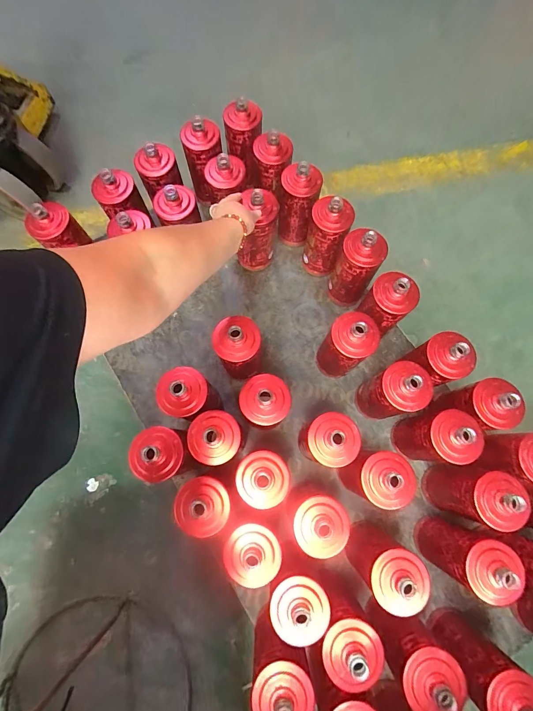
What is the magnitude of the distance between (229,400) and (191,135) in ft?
1.93

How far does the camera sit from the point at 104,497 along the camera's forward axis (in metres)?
0.78

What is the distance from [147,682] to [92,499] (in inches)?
15.46

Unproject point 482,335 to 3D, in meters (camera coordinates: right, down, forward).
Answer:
(0.608, -0.057, 0.909)

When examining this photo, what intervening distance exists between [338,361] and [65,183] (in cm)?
102.5

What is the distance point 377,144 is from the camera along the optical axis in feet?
4.23

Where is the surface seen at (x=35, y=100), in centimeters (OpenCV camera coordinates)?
(-73.0, -80.6, 102.1)

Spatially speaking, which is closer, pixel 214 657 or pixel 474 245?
pixel 214 657

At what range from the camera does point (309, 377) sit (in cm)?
73.4

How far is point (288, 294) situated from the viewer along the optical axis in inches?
31.18

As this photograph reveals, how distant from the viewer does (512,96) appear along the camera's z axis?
46.33 inches

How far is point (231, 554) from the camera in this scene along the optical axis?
472 millimetres

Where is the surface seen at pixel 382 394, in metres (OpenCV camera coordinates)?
(0.203, 0.068, 0.564)

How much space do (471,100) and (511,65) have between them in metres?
0.13

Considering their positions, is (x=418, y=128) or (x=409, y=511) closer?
(x=409, y=511)

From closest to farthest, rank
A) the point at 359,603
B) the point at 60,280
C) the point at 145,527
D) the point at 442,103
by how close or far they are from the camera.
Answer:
the point at 60,280, the point at 359,603, the point at 145,527, the point at 442,103

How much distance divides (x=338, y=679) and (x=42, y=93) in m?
1.58

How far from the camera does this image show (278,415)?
0.53m

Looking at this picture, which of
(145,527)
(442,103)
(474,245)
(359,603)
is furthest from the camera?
(442,103)

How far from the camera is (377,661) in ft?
1.43

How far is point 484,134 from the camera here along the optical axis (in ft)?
4.13

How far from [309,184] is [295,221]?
0.09 m

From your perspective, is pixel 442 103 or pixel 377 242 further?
pixel 442 103
